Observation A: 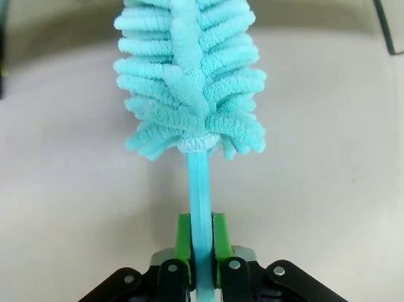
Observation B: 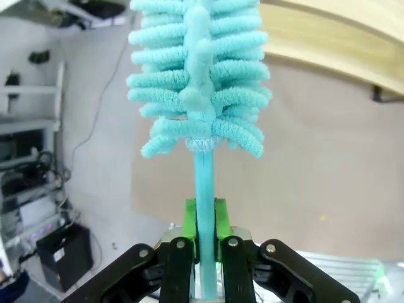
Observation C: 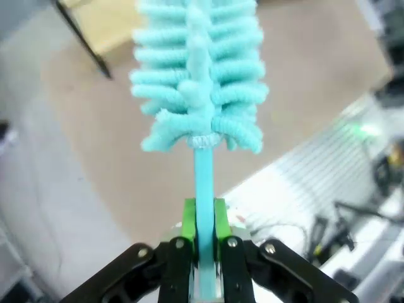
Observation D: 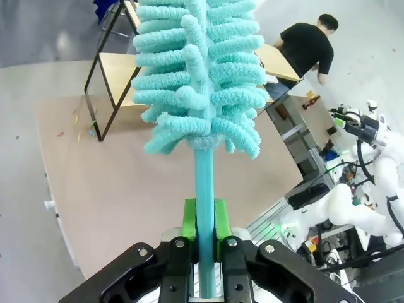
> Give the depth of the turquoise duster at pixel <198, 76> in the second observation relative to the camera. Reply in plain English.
It's roughly 100 mm from the lens.
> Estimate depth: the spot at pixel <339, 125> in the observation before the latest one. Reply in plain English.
Depth: 835 mm.
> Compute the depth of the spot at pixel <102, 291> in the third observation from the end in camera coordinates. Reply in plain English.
Roughly 73 mm.
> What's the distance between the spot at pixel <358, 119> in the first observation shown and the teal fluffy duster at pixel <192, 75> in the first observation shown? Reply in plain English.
Best guess: 198 mm.
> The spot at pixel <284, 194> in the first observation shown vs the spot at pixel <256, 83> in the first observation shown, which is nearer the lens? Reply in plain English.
Looks like the spot at pixel <256, 83> in the first observation shown.
